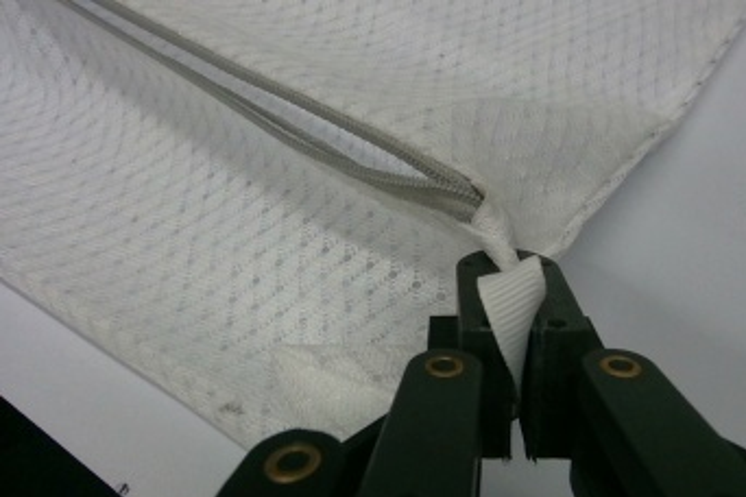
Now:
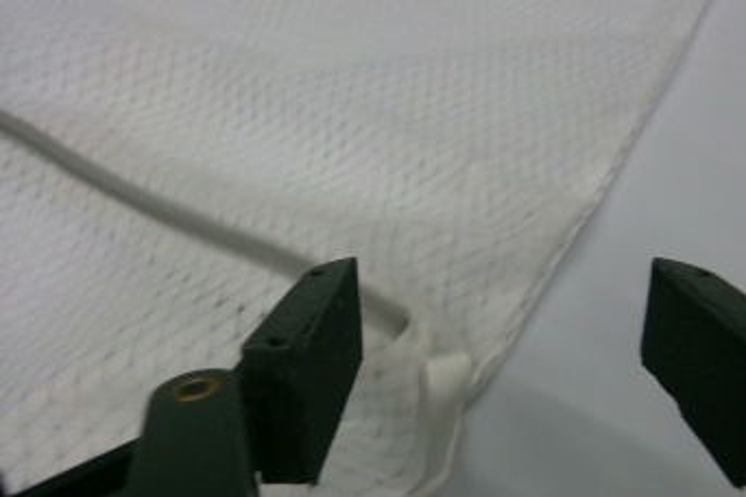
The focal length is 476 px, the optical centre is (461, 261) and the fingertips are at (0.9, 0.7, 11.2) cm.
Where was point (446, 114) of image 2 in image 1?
[507, 13]
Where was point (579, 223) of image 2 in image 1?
[652, 138]
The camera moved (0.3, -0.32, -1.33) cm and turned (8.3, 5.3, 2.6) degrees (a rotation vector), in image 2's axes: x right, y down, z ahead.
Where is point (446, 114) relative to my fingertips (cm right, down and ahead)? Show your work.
Same point in image 1: (507, 13)
Lens distortion: small, but the shift is too small to rely on once the turn is undone
Estimated depth ≈ 20.0 cm
Right of the camera = (x - centre x) * depth / focal length = (446 - 461) * 20.0 / 476 = -0.6 cm
Down from the camera = (y - centre y) * depth / focal length = (114 - 261) * 20.0 / 476 = -6.2 cm
Offset = (right, down, depth) - fingertips = (-0.6, -6.2, 20.0) - (0.9, 0.7, 11.2) = (-1.5, -6.9, 8.8) cm
Would the fingertips close on that exact spot? no
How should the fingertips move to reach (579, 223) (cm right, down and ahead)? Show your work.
Same point in image 1: (652, 138)
Lens distortion: small, but the shift is too small to rely on once the turn is undone
Estimated depth ≈ 17.6 cm
Right of the camera = (x - centre x) * depth / focal length = (579 - 461) * 17.6 / 476 = 4.4 cm
Down from the camera = (y - centre y) * depth / focal length = (223 - 261) * 17.6 / 476 = -1.4 cm
Offset = (right, down, depth) - fingertips = (4.4, -1.4, 17.6) - (0.9, 0.7, 11.2) = (3.5, -2.1, 6.4) cm
Would the fingertips close on that exact spot? no
